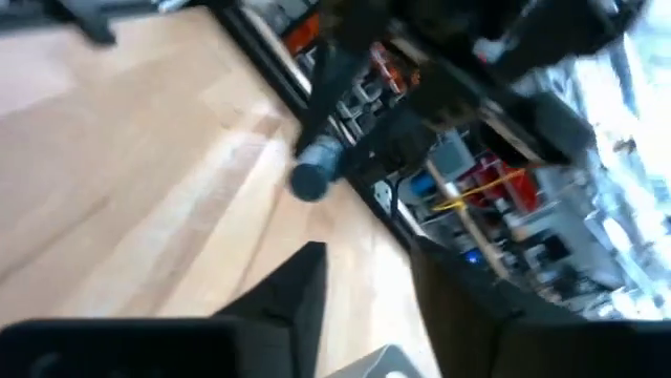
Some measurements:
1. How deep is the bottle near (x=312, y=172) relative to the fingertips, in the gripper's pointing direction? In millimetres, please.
42
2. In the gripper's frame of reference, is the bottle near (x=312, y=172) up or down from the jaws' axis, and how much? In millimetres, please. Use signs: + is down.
-12
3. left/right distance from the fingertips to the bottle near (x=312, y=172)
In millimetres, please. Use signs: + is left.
21
